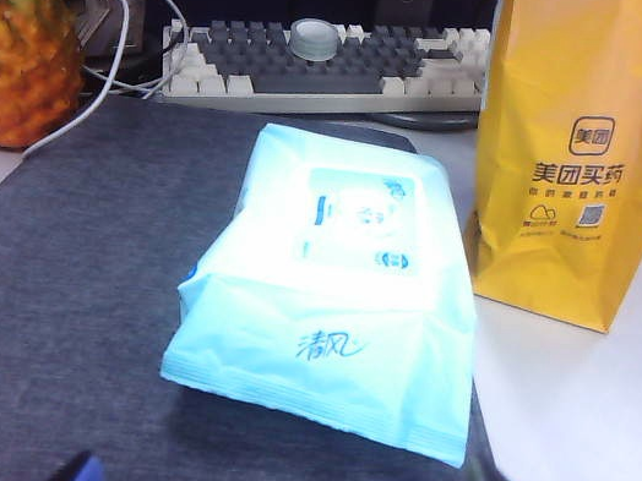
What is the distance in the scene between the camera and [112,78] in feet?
1.240

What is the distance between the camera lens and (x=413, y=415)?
0.205 m

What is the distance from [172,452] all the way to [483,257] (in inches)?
7.88

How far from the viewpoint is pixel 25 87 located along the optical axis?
40.3cm

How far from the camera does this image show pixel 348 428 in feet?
0.673

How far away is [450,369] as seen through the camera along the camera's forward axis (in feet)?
0.703

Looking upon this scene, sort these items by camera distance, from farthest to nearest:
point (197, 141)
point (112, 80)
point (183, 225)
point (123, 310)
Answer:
point (197, 141)
point (112, 80)
point (183, 225)
point (123, 310)

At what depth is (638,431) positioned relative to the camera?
272mm

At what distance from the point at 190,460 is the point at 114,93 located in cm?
37.1

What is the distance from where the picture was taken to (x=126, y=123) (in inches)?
17.35

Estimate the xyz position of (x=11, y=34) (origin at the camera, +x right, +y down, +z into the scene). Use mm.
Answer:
(-209, -139, 382)

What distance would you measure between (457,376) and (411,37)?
476 millimetres

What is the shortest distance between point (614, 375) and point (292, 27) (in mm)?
433

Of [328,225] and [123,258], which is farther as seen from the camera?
[123,258]

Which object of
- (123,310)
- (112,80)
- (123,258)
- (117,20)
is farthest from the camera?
(117,20)

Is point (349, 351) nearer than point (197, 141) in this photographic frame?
Yes

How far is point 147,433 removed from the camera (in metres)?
0.229

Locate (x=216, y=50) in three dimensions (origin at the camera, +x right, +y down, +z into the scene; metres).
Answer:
(-0.101, -0.183, 0.540)

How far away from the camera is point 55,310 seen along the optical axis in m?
0.278

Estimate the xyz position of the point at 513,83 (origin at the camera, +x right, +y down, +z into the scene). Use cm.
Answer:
(9.4, -7.6, 26.8)

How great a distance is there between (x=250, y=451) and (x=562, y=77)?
0.217m

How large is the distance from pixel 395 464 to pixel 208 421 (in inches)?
3.11

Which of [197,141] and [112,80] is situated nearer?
[112,80]
